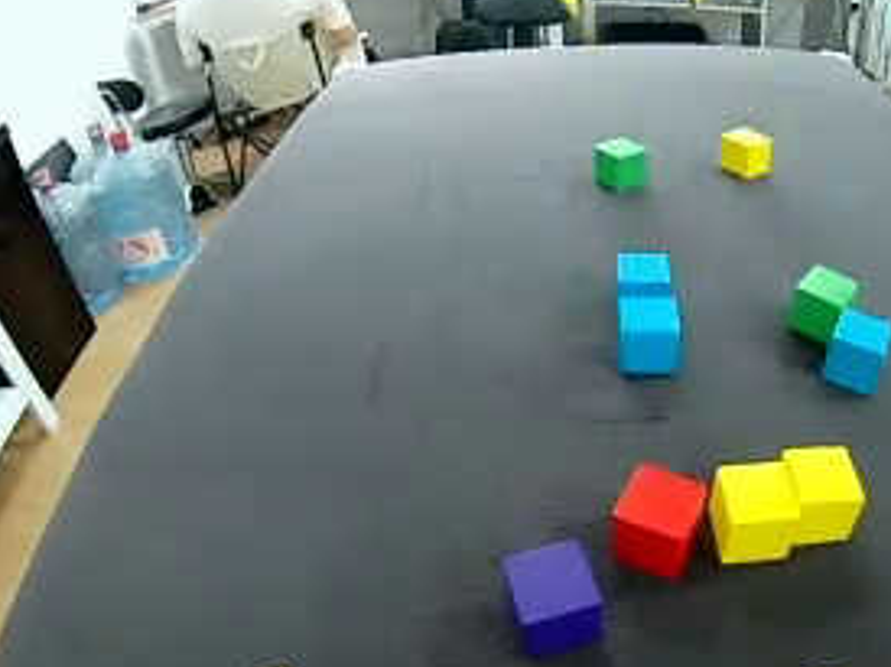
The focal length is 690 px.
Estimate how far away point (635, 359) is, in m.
0.35
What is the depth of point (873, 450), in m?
0.32
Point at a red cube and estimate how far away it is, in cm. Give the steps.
Position in the image: (661, 502)
Opposite edges: (639, 566), (673, 474)
Size in the image = √((673 - 639)² + (566 - 474)²) = 98 px
True size ≈ 4.0 cm
Distance = focal length × true size / size in the image = 690 × 4.0 / 98 = 28.2 cm
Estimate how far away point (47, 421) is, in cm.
143.1
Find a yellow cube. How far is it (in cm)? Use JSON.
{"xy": [827, 486], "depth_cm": 27.0}
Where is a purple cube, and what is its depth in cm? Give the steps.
Position in the image: (554, 590)
Opposite edges: (542, 549), (569, 646)
Size in the image = √((569 - 542)² + (646 - 549)²) = 101 px
True size ≈ 3.9 cm
Distance = focal length × true size / size in the image = 690 × 3.9 / 101 = 26.6 cm
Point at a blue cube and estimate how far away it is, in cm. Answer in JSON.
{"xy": [856, 353], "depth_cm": 33.0}
